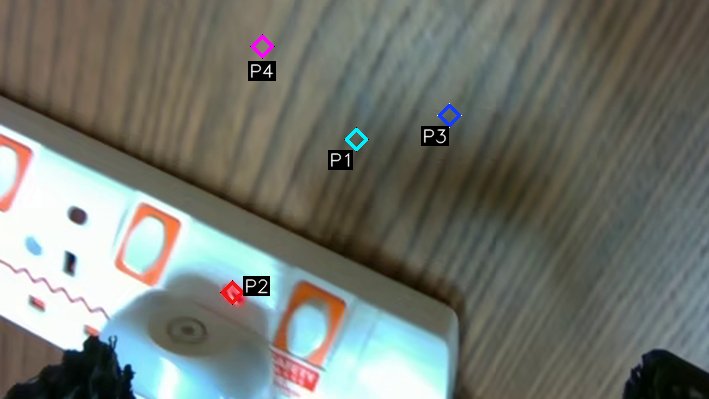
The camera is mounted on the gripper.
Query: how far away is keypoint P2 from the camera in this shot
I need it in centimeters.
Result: 15.1
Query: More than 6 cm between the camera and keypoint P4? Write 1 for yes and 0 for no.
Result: 1
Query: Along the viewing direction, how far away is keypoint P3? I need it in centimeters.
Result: 14.1
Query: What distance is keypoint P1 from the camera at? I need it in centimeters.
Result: 15.1
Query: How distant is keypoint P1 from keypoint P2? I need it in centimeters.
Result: 5.7
